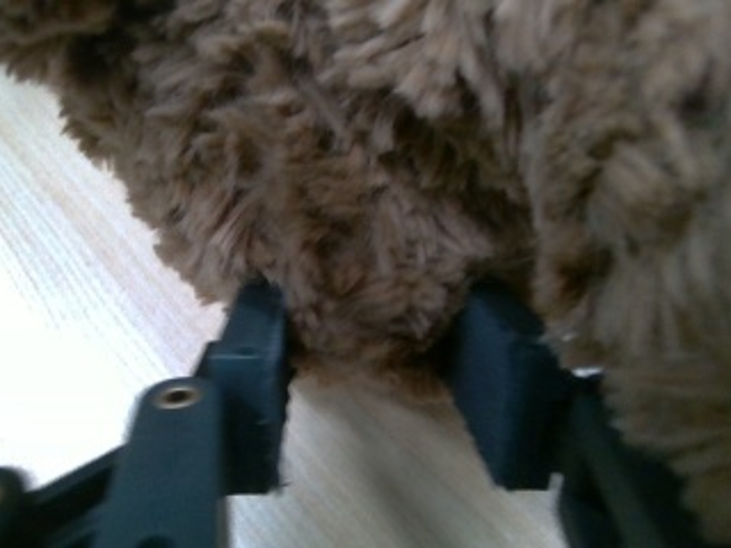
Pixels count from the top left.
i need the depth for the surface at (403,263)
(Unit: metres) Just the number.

0.081

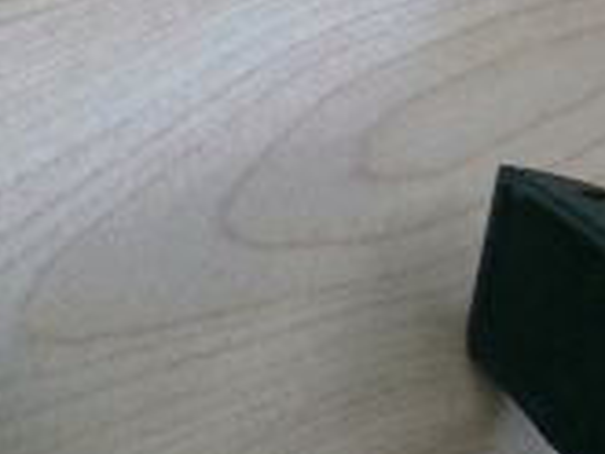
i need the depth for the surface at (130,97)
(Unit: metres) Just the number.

0.113

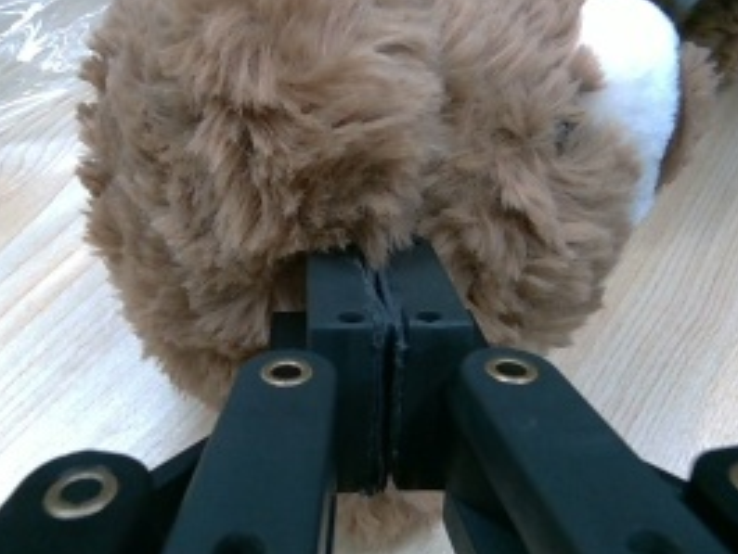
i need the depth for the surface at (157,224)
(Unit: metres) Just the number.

0.109

